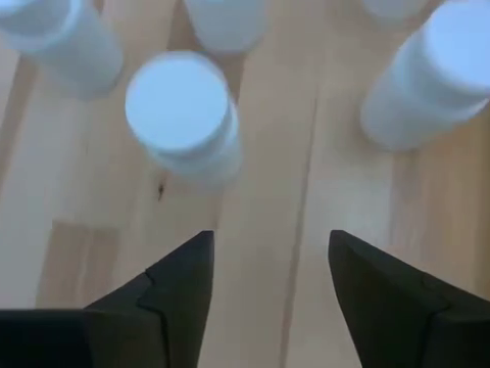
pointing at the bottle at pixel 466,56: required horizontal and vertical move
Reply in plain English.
Go 64 mm to the right and 57 mm up.
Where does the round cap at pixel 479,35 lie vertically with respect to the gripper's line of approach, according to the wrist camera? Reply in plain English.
64 mm up in the wrist view.
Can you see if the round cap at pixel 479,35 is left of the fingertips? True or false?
false
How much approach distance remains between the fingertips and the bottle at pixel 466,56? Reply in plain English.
I'd say 21 mm.
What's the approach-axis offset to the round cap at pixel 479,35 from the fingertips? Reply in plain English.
About 25 mm, forward only.
